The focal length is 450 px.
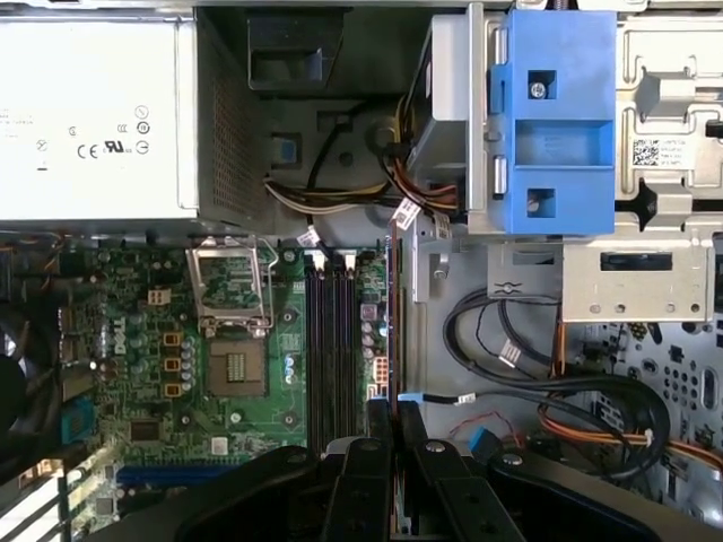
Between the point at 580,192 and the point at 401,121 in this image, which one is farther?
the point at 401,121

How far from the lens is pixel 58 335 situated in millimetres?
268

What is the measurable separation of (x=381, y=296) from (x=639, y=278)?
0.570 ft

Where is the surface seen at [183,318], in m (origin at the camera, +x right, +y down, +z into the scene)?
(-0.127, 0.030, 0.317)

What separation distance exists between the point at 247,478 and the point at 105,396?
28.0 centimetres

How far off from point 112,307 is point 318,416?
0.166m

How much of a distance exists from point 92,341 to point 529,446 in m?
0.320

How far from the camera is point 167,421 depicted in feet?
1.055

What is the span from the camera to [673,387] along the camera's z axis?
254mm

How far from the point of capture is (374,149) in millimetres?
324

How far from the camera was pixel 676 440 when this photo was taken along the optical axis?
24.6 centimetres

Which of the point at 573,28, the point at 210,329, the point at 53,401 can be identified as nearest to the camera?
the point at 573,28

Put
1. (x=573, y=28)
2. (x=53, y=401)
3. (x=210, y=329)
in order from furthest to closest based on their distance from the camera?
1. (x=210, y=329)
2. (x=53, y=401)
3. (x=573, y=28)

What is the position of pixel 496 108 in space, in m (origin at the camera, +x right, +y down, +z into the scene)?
(0.051, -0.064, 0.169)

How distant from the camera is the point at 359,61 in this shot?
0.236m

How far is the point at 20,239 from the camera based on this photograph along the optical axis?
0.248 metres

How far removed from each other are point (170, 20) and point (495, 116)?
0.131m

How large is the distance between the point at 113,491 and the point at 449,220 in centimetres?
31.0

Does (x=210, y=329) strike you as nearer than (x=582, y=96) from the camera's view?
No

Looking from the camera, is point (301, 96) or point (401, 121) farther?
point (301, 96)

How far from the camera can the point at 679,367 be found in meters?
0.249

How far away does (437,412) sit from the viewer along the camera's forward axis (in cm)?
33.7

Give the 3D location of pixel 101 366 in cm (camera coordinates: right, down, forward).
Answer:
(-18.8, 6.5, 31.7)
